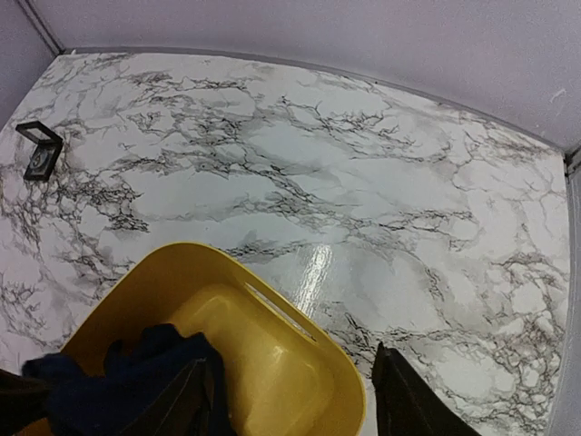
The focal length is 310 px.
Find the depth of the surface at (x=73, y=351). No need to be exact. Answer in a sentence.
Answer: Its depth is about 0.22 metres.
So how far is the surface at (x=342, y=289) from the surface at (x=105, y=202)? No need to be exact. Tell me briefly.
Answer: ~0.33 metres
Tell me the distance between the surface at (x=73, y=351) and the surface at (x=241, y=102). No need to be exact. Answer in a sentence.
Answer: They're about 0.38 metres apart.
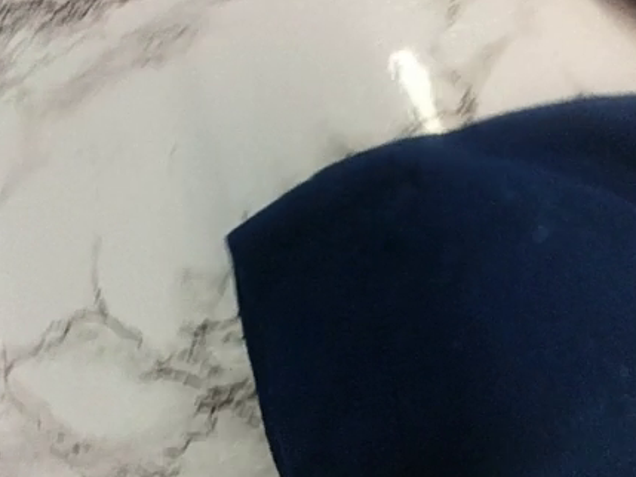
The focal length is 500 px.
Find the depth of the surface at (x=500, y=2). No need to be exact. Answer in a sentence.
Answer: Its depth is about 0.10 metres.
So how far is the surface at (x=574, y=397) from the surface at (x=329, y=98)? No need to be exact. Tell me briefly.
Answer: ~0.08 metres
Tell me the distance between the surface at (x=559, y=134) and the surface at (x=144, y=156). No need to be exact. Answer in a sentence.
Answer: They're about 0.09 metres apart.
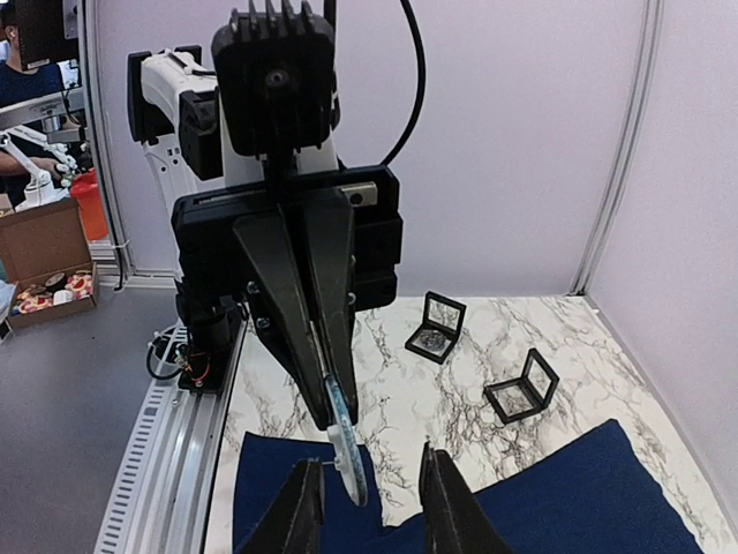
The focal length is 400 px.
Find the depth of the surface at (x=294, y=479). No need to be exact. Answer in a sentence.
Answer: Its depth is about 0.08 metres.
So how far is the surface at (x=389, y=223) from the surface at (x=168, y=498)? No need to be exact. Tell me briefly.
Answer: ~0.43 metres
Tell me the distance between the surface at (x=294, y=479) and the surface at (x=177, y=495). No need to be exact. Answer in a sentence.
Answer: They're about 0.43 metres apart.
